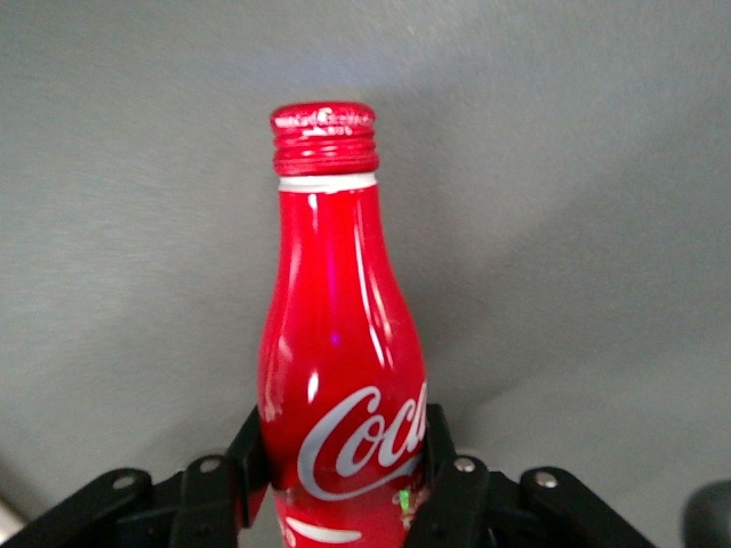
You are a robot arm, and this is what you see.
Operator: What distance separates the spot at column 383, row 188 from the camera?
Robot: In this image, the depth of the spot at column 383, row 188 is roughly 152 mm.
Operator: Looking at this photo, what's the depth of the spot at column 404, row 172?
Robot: The spot at column 404, row 172 sits 151 mm from the camera.
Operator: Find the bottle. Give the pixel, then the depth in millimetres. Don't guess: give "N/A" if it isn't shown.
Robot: column 340, row 378, 110 mm
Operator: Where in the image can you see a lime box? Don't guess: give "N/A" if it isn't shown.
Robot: N/A
